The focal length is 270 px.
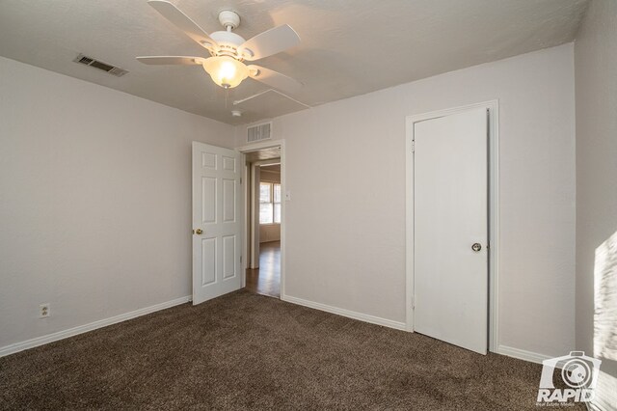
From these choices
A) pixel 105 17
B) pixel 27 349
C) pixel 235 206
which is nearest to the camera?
pixel 105 17

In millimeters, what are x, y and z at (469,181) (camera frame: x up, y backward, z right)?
(210, -2416, 1433)

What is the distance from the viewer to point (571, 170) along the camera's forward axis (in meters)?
2.10

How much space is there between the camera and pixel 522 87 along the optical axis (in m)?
2.27

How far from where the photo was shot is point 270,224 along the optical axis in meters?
9.63

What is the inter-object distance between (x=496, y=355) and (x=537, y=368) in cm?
27

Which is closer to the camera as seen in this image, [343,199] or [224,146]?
[343,199]

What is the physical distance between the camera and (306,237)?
3.56 m

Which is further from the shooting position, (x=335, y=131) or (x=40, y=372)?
(x=335, y=131)

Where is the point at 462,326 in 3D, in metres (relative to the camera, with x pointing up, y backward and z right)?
(-1.09, -2.45, 1.38)

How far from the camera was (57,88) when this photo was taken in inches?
102

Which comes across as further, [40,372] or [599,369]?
[40,372]

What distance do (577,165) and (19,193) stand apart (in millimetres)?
4562

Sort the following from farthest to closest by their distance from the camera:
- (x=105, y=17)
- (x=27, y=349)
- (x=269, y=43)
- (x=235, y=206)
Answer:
(x=235, y=206), (x=27, y=349), (x=105, y=17), (x=269, y=43)

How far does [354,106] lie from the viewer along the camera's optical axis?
3.16 metres

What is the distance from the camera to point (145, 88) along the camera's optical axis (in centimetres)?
294

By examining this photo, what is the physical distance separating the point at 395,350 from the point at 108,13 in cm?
334

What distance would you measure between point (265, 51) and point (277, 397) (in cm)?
220

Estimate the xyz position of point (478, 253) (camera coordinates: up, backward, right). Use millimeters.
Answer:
(-418, -2383, 1490)

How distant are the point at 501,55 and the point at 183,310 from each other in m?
4.19

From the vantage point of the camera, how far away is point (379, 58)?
2328 mm

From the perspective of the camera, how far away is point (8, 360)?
2.23 metres

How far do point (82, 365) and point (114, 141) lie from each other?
7.13ft
